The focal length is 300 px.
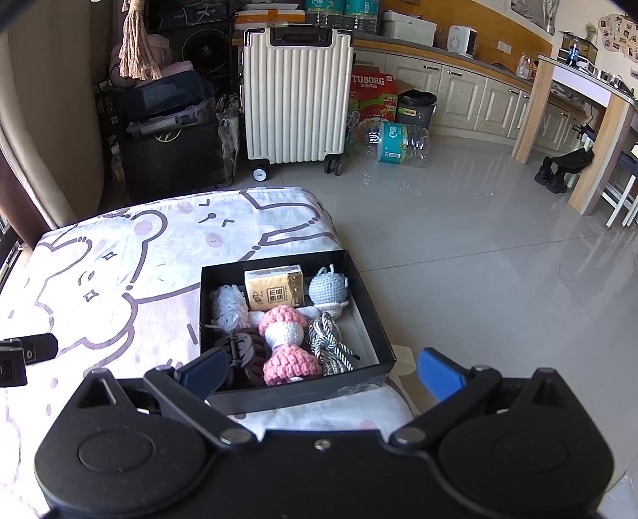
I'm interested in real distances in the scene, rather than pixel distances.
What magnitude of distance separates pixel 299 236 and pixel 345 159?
0.765m

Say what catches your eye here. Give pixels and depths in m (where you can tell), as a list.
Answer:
- grey crochet ball [328,288]: 0.379 m
- cream suitcase [297,92]: 0.815 m
- dark hair clip [239,347]: 0.310 m
- tan tissue pack [275,290]: 0.382 m
- white cartoon-bear cloth [120,280]: 0.424 m
- striped cord [329,339]

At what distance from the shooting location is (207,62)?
1022mm

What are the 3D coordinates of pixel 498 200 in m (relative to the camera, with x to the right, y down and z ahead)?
(0.726, -0.321, 1.068)

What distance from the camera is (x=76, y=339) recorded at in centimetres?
33.4

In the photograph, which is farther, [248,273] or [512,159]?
[512,159]

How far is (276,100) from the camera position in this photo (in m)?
0.820

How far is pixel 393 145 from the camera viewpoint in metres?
1.074

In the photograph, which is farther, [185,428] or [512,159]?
[512,159]

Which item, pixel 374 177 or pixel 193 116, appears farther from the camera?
pixel 374 177

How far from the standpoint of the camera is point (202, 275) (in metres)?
0.354

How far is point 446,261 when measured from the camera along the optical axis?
0.776 m

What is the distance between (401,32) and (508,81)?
2.581 ft

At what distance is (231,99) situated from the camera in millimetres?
1056

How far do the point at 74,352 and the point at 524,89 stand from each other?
2.479 m

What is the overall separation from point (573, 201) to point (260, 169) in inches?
63.59

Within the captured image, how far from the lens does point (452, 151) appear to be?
1393mm

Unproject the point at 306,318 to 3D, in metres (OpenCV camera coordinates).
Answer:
(-0.023, 0.050, 0.364)
